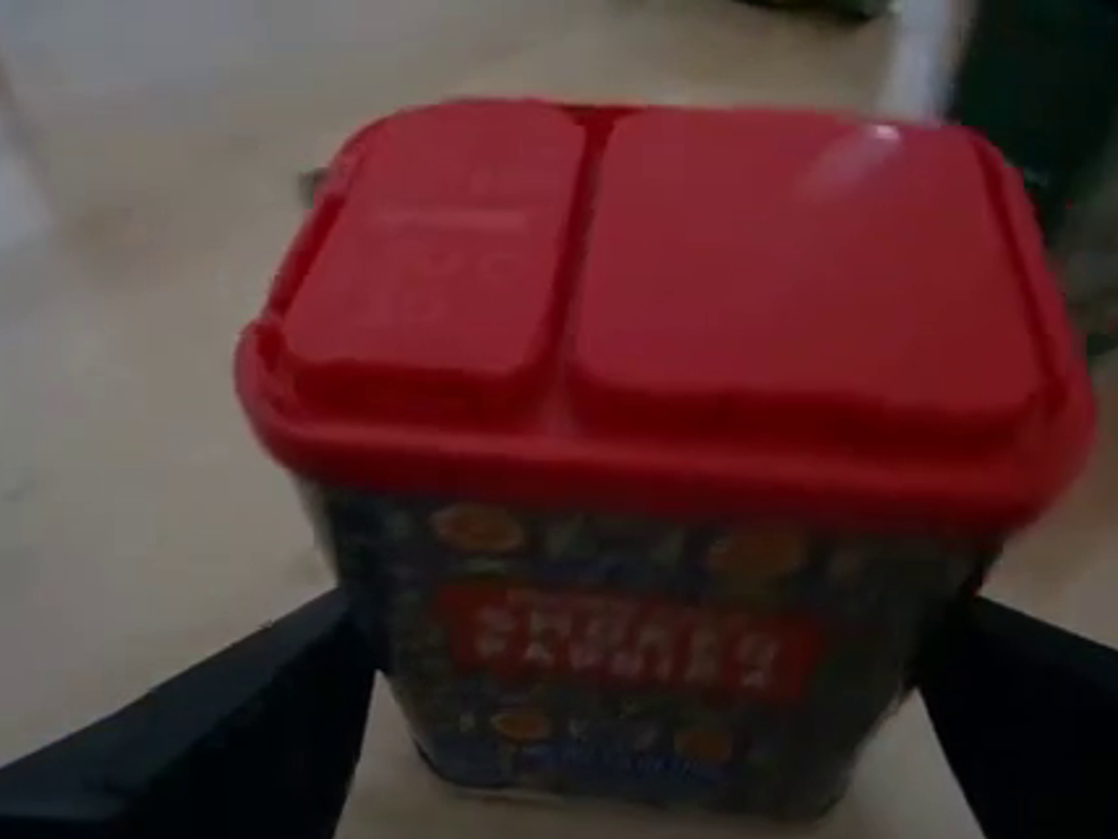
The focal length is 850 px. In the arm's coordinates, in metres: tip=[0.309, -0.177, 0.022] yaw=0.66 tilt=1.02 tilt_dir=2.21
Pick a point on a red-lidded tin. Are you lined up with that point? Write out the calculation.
Red-lidded tin: pixel (641, 448)
Spot straight below the gripper: (648, 626)
Offset right in the picture ≈ -0.007 m
Offset up in the picture ≈ -0.012 m, ignoring height (the point only appears above the landing spot because of the viewpoint)
Picture right, in the arm's axes = (cos(yaw), sin(yaw)) = (cos(0.66), sin(0.66)) = (0.790, 0.613)
Picture up, in the arm's axes = (-sin(yaw), cos(yaw)) = (-0.613, 0.790)
Move = offset right × picture right + offset up × picture up = -0.007 × (0.790, 0.613) + (-0.012) × (-0.613, 0.790) = (0.002, -0.014) m
New position = tip + move = (0.309, -0.177) + (0.002, -0.014) = (0.311, -0.191) m
Distance to move = √(0.002² + (-0.014)²) = 0.014 m
Lined up (within 0.02 m)? 0.014 < 0.02, so yes
